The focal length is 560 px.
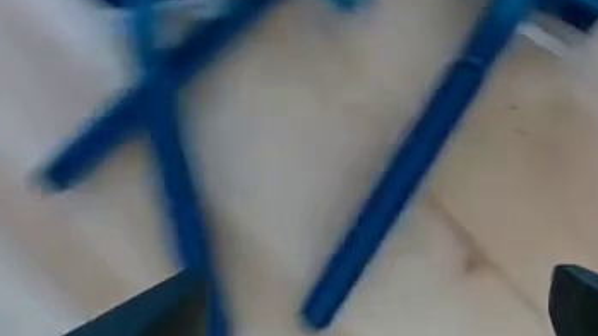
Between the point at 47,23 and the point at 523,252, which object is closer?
the point at 523,252

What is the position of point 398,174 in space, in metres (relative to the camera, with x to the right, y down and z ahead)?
(0.027, 0.002, 0.151)

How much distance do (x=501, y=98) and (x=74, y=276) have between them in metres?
0.147

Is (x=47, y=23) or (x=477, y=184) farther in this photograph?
(x=47, y=23)

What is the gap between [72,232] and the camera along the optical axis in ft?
0.620

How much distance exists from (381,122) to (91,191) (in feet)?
0.316

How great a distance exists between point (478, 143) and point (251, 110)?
0.065 metres

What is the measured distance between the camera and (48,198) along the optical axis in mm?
190

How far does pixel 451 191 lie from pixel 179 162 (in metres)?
0.078

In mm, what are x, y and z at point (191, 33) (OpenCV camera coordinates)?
(-30, -37, 162)

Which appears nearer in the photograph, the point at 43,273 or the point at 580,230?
the point at 580,230

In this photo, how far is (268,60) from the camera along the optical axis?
0.162 metres

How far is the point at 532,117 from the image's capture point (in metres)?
0.143

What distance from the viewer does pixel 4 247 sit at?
19.8 cm

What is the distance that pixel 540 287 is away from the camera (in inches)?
5.79

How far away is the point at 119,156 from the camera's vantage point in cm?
18.0

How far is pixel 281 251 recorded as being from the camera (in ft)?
0.552

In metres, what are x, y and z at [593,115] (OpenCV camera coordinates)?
(0.076, -0.013, 0.138)

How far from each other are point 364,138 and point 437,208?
2.8cm

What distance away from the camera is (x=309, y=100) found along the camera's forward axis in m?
0.160

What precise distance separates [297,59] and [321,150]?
0.086 ft
